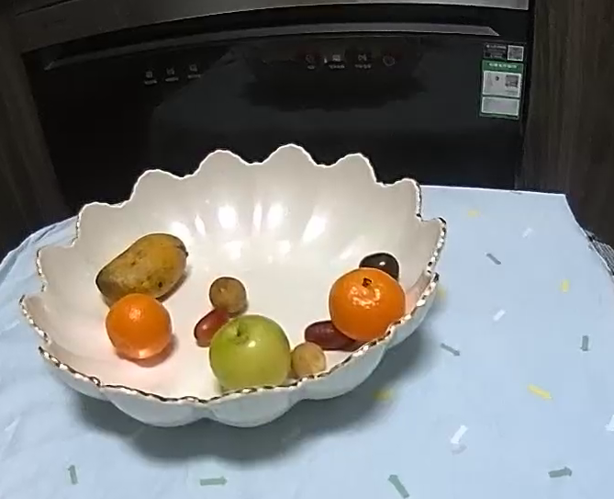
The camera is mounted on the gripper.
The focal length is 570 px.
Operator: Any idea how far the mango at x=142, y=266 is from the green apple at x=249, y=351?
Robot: 0.136m
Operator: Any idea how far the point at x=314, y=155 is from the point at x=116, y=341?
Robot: 0.376m
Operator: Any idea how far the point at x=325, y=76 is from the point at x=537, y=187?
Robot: 0.271m
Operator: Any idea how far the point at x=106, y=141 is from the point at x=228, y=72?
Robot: 0.190m
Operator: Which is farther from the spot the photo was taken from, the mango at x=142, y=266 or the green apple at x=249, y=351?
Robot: The mango
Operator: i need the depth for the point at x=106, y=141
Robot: 0.690m
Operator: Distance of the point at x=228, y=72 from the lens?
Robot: 0.617m
